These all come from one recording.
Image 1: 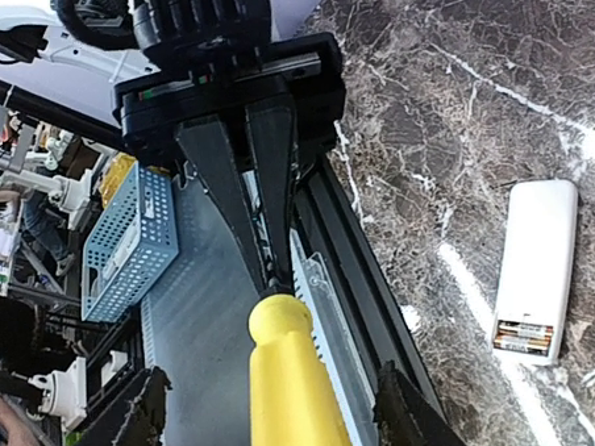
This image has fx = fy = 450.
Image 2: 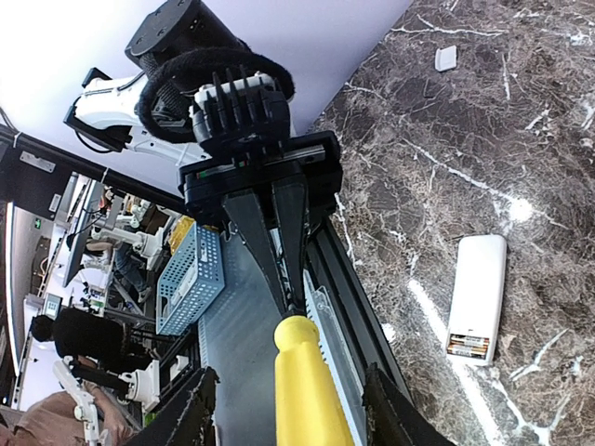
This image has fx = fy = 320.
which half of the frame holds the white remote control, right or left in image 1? right
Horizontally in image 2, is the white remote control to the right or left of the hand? right
